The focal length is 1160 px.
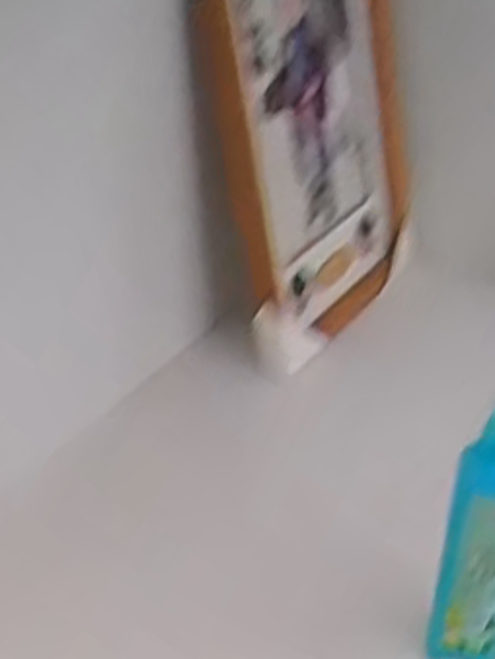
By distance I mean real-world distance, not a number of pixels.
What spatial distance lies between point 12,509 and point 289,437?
0.819ft

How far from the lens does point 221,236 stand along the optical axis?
3.228 ft

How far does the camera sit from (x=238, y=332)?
100.9cm

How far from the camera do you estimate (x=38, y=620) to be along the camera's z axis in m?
0.986

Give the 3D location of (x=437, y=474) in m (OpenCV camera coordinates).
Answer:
(0.172, 0.131, 1.047)

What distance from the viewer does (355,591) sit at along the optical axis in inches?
40.14

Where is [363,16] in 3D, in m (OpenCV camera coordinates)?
(0.101, -0.270, 1.062)

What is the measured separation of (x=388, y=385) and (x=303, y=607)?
0.720 feet

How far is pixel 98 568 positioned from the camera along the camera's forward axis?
1.006m

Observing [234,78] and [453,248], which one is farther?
[453,248]

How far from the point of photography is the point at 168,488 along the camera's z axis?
101.4cm

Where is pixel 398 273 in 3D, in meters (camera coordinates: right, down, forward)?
(0.147, -0.053, 1.155)

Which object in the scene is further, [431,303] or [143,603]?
[431,303]

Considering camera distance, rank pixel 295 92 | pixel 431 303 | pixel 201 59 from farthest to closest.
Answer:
pixel 431 303 > pixel 295 92 > pixel 201 59

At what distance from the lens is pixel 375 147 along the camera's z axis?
3.669ft

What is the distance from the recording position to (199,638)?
1.008 m

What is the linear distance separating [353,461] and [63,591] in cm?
28.2

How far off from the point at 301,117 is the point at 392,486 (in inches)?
13.00

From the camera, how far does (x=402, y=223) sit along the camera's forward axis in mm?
1159

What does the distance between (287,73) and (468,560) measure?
46.5cm

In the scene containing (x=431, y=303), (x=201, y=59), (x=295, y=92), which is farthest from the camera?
(x=431, y=303)

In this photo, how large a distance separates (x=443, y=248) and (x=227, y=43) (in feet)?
1.196
